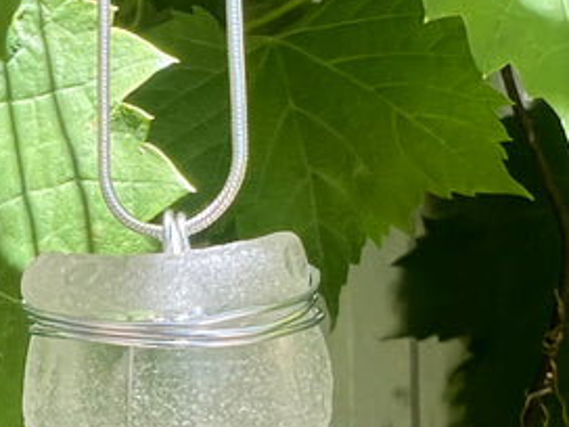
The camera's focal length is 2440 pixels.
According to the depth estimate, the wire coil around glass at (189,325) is 22.1 cm from the camera.
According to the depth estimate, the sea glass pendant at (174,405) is 22.5 cm from the camera.
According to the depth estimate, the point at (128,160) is 29.5 cm from the camera.
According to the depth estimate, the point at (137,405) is 22.6 cm from the camera.
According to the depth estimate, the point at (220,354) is 22.5 cm from the camera.
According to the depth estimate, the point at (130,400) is 22.6 cm from the camera.
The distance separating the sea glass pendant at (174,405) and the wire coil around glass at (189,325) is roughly 0.8 cm.
